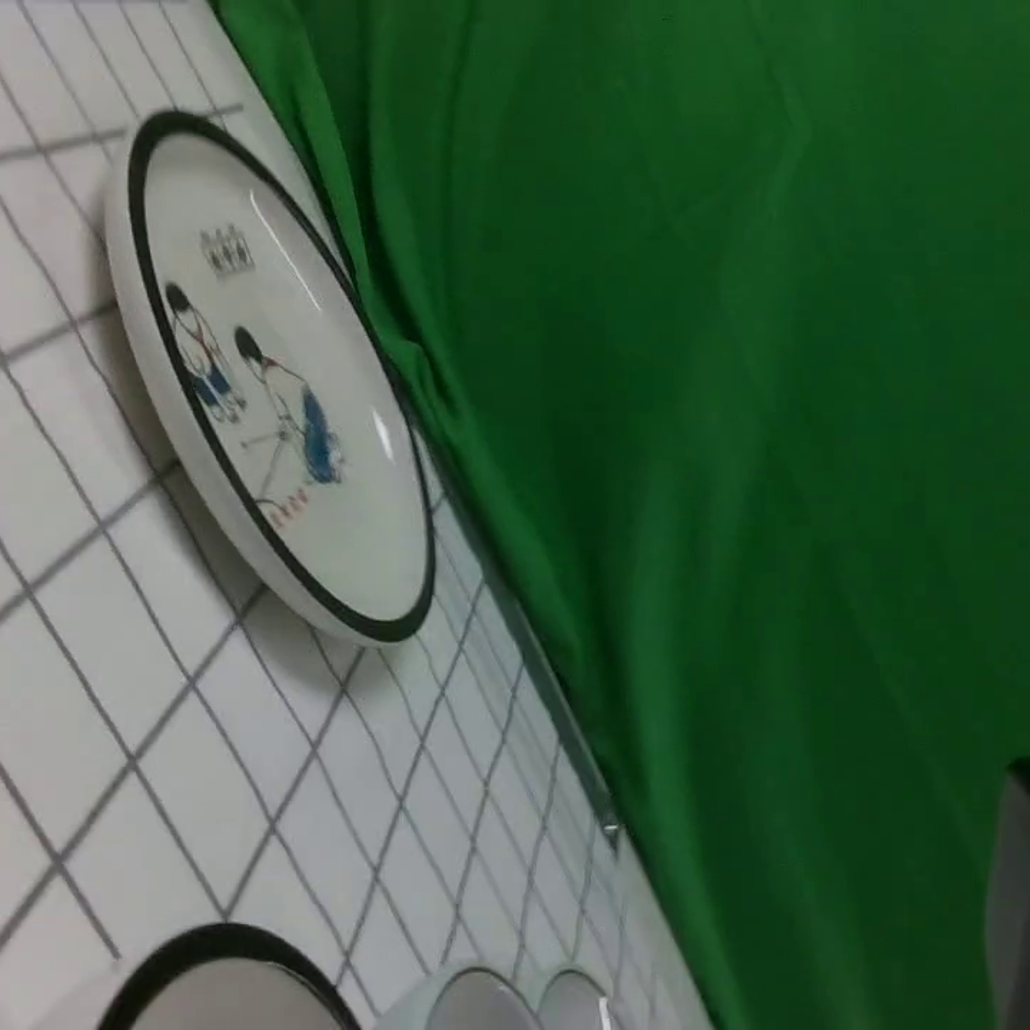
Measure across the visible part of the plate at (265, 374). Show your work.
Real size ~ 17.7 cm
Opposite edges: (150, 116), (383, 643)
Size in pixels = sqrt((383 - 150)**2 + (643 - 116)**2) = 576 px
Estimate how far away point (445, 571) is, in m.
0.577
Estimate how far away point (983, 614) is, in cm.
70.6
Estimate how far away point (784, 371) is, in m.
0.652
